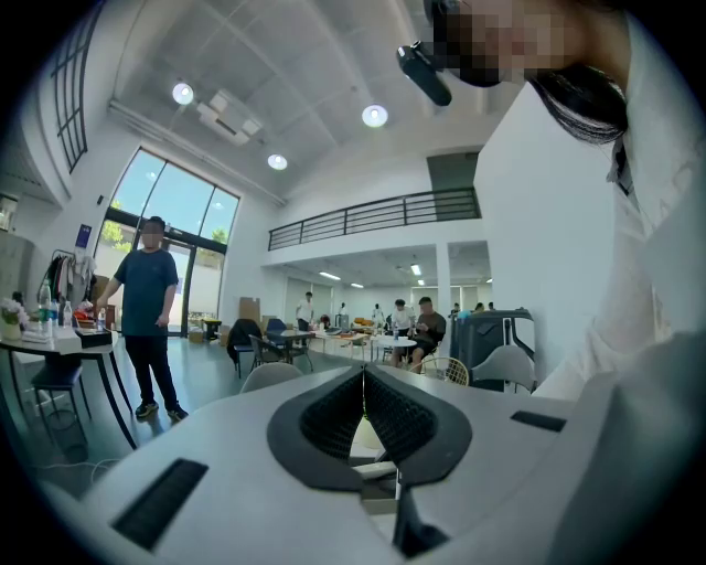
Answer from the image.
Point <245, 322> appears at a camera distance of 2256 millimeters.
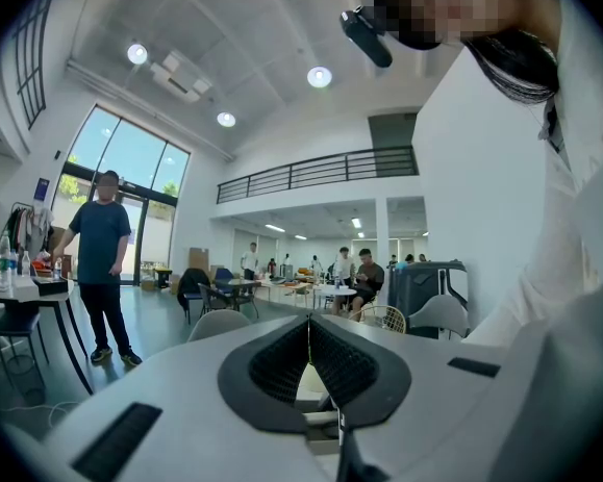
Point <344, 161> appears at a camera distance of 3309 millimeters.
